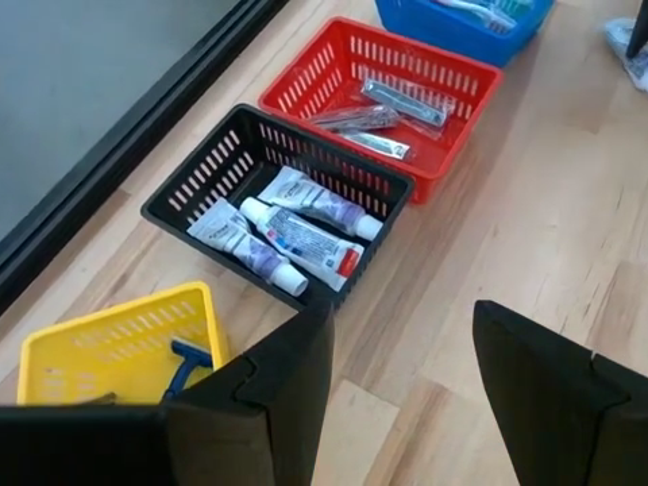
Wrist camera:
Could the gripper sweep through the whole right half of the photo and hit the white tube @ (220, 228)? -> no
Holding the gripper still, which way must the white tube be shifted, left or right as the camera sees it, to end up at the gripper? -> right
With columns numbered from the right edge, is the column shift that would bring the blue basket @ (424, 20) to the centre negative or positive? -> positive
